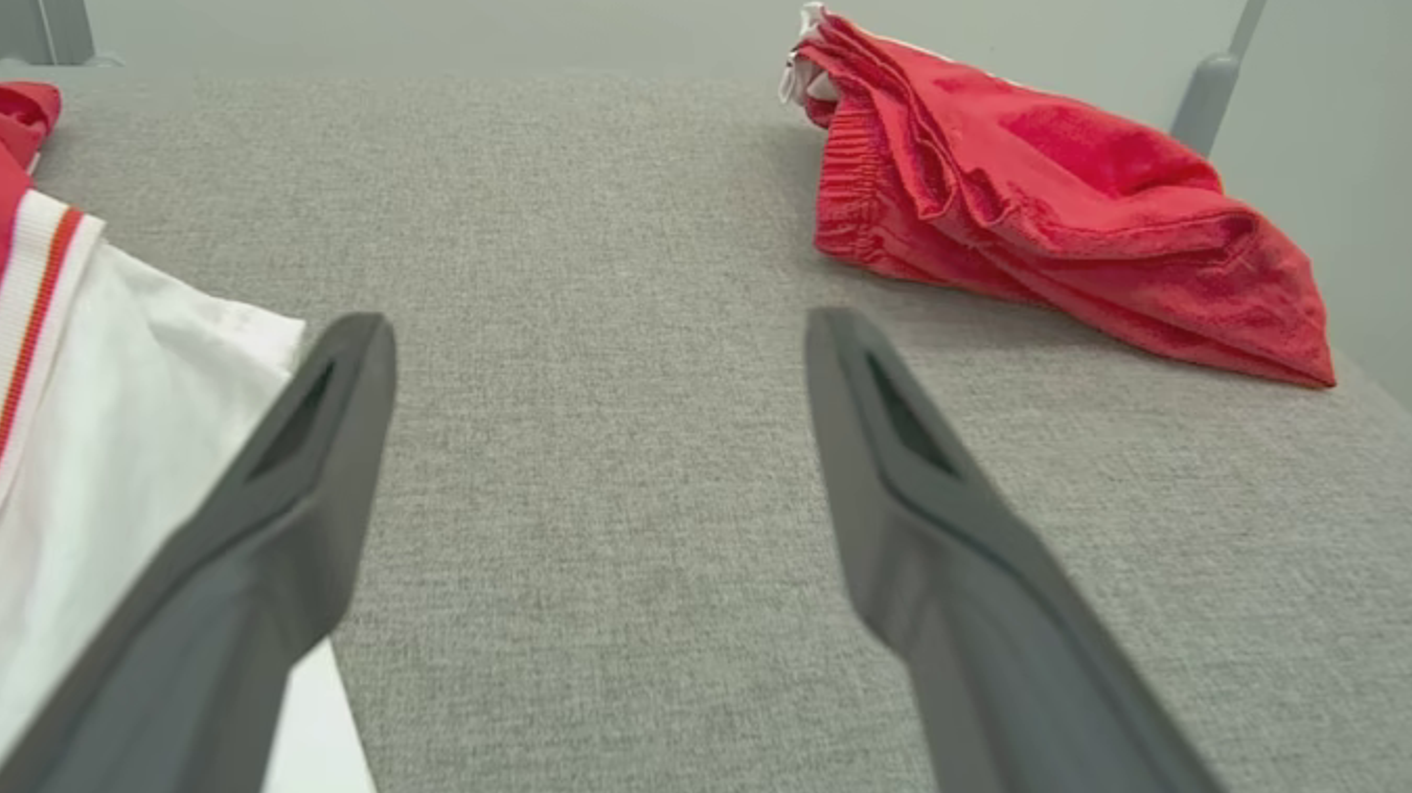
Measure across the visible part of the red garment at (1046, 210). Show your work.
Actual size ≈ 15.3 cm
Endpoints: (829, 134), (1322, 308)
Size in pixels = √((1322 − 829)² + (308 − 134)²) = 523 px
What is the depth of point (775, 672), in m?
0.213
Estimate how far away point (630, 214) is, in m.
0.355
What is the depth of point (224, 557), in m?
0.077
